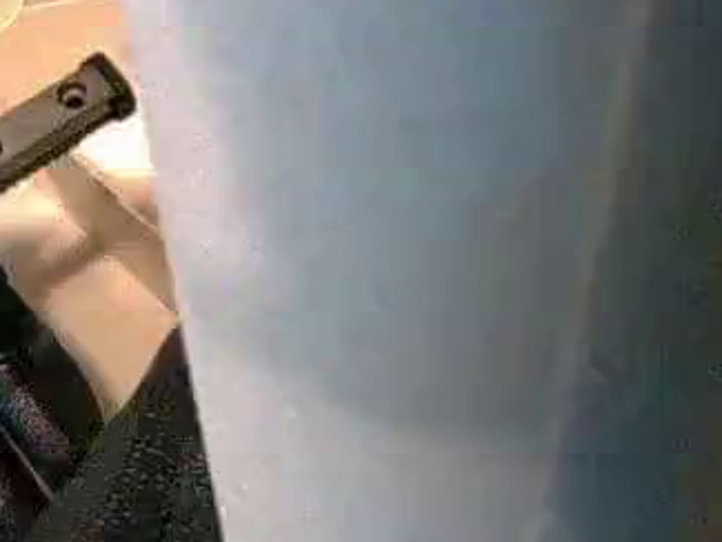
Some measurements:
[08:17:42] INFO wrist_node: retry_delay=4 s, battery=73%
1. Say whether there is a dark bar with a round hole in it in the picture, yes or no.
Yes, there is.
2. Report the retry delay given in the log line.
4 s
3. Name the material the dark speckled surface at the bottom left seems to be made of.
Possibly fabric or carpet
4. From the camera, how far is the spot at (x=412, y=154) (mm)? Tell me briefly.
It's roughly 43 millimetres from the lens.
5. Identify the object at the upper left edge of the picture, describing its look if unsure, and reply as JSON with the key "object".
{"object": "dark grey bar with a round hole near its squared-off end"}
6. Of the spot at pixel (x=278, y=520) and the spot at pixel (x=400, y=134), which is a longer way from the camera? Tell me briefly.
The farther one is the spot at pixel (x=278, y=520).
